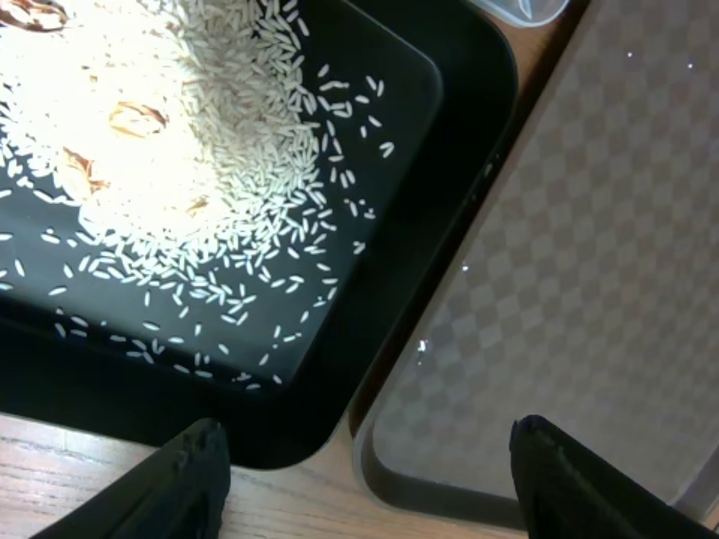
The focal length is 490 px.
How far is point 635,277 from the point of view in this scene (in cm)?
27.1

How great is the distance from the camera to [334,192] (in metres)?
0.206

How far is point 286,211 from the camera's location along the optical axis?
0.204m

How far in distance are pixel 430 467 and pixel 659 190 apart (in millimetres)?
197

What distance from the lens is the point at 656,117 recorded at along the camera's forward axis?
0.239m

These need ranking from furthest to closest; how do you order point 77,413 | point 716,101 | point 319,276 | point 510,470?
point 510,470 → point 716,101 → point 319,276 → point 77,413

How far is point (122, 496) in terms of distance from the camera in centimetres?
6.7

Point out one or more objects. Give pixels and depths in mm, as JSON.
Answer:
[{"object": "black tray", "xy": [378, 300], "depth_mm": 207}]

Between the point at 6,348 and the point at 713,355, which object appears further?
the point at 713,355

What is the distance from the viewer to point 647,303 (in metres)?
0.281

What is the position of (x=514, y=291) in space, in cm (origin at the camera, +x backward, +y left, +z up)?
(-25.1, -8.0, -1.1)

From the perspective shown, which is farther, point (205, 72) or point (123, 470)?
point (123, 470)

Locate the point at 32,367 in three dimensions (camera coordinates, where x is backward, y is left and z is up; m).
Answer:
(-0.180, 0.121, -0.036)

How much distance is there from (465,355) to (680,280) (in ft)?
0.466

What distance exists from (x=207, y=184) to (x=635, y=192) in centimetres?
21.3

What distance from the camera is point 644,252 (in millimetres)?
267

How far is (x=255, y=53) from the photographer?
0.180 metres

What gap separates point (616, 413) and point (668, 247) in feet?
0.363
